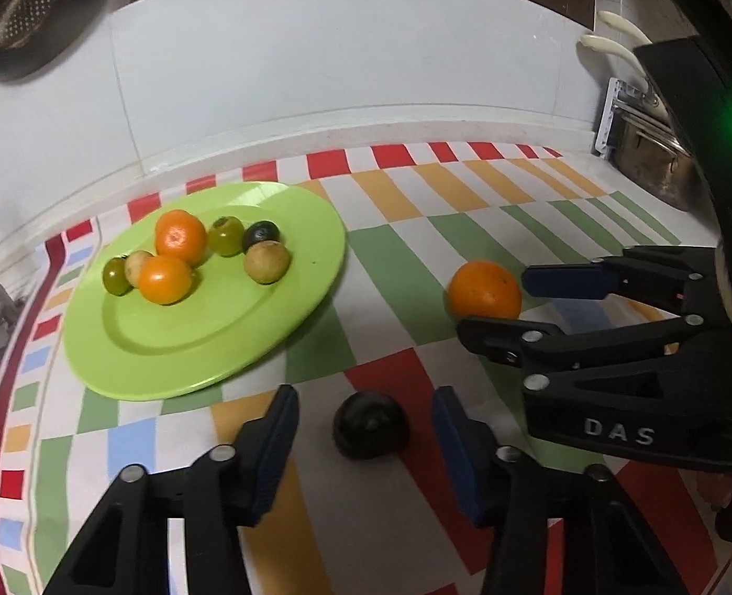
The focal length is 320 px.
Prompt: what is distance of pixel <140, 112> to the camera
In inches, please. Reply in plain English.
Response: Pixel <140, 112> sits 9.0 in from the camera.

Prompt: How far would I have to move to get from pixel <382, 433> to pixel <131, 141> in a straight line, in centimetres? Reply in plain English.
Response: Pixel <382, 433> and pixel <131, 141> are 36.3 cm apart.

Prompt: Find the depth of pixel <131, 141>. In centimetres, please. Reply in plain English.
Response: In camera coordinates, pixel <131, 141> has a depth of 24.5 cm.

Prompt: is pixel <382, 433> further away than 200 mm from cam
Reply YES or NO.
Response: NO

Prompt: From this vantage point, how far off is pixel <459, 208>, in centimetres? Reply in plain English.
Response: The z-distance from the camera to pixel <459, 208> is 26.6 cm.

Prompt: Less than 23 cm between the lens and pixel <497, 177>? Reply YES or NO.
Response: NO

